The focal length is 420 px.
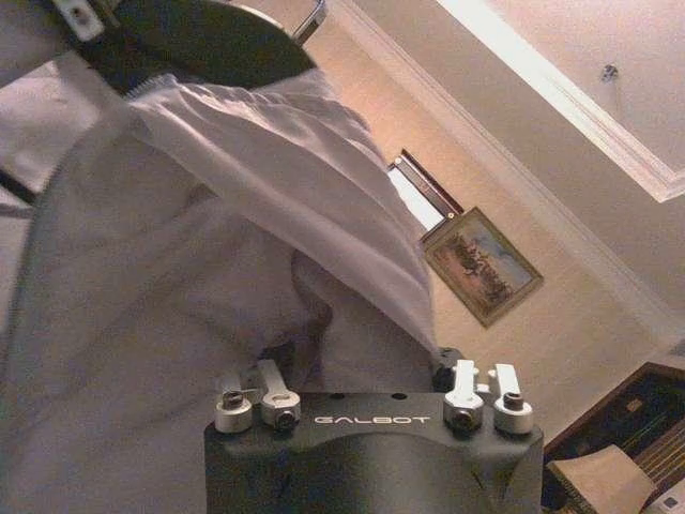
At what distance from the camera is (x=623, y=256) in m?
3.259

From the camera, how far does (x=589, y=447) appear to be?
3084 millimetres

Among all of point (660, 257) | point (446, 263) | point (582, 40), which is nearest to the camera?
point (582, 40)

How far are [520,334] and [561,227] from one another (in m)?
0.955

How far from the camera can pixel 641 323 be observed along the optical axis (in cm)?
329.9

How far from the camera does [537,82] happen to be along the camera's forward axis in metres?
2.609

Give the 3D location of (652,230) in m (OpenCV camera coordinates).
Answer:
(2.060, -0.191, 2.712)

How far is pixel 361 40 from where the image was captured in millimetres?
3931

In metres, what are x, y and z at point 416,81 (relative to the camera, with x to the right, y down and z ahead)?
(0.723, -1.622, 3.799)

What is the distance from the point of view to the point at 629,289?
10.939ft

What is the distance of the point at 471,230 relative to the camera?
356.6cm

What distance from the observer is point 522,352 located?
3.415 m

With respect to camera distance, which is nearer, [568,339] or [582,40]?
[582,40]

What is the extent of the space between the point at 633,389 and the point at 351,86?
3.427 m

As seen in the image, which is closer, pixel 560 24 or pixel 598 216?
pixel 560 24

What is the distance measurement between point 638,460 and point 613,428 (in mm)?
863

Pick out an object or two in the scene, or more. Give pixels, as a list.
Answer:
- clothes (215,269)

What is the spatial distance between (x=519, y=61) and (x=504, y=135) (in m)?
0.856
